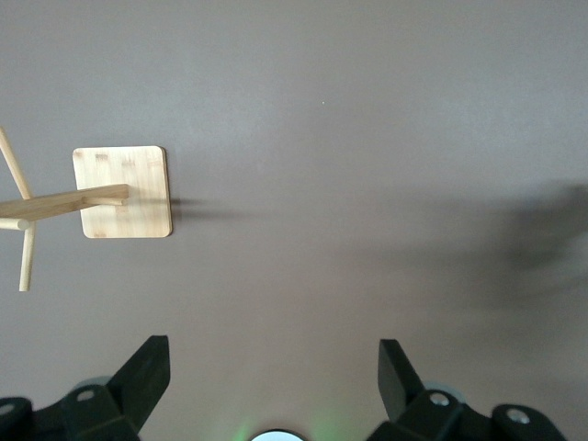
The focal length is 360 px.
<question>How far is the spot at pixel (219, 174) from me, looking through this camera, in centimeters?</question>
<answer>61.8 centimeters.</answer>
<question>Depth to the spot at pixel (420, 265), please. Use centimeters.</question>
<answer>63.7 centimeters.</answer>
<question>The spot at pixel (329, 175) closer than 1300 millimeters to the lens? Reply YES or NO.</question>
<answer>YES.</answer>
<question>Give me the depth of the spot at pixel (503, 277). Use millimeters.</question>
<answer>636 millimeters.</answer>
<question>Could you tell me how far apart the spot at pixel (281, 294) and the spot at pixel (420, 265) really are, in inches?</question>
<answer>10.1 inches.</answer>
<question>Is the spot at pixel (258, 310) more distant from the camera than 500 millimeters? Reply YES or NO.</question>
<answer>YES.</answer>
